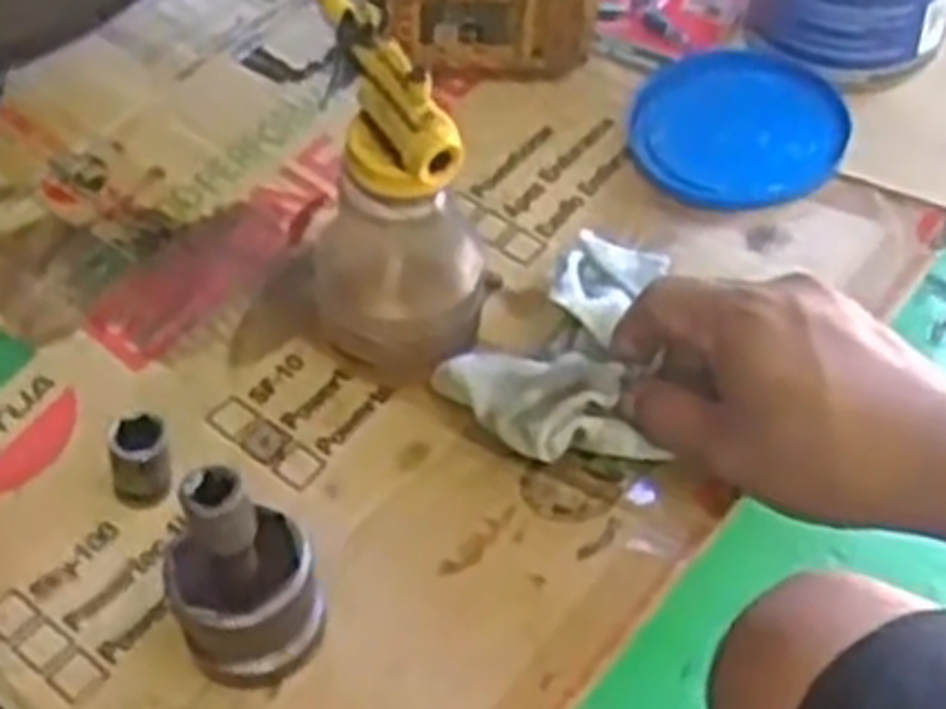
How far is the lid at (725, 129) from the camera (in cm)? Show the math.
Edges: (625, 129), (852, 129)
Real span ≈ 10.8 cm
Span in pixels = 852 - 625 = 227 px
Focal length ≈ 1440 px
Depth = focal length × real span / span in pixels = 1440 × 10.8 / 227 = 68.5 cm
